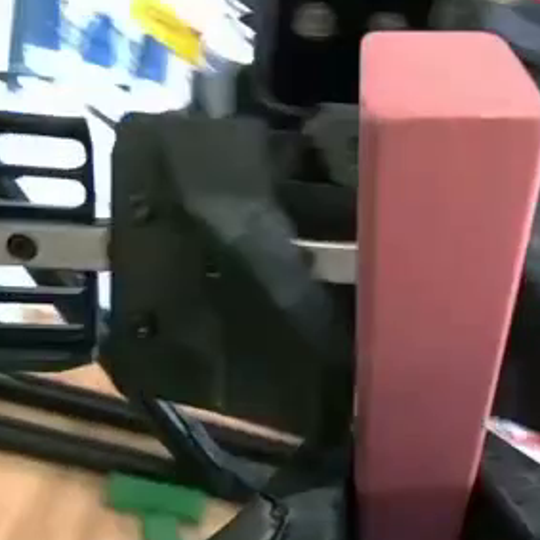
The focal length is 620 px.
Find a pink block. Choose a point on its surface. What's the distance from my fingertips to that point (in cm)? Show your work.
Where the fingertips would meet: pixel (400, 438), depth ≈ 10.9 cm
Pink block: pixel (439, 292), depth ≈ 6.2 cm
Forward = object depth - fingertip depth = 6.2 - 10.9 = -4.7 cm
Right of the fingertips ≈ -0.1 cm
Down from the fingertips ≈ -2.2 cm
Straight-line distance = √(forward² + right² + down²) = √((-4.7)² + (-0.1)² + (-2.2)²) = 5.2 cm
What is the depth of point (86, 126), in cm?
13.9
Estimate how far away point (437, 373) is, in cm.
6.8
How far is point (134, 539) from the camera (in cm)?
44.8
